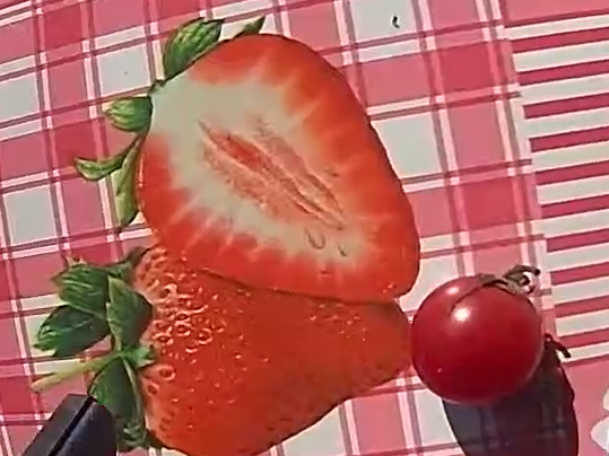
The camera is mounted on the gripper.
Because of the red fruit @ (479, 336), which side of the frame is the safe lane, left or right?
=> left
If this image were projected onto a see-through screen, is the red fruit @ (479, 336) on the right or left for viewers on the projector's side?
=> right
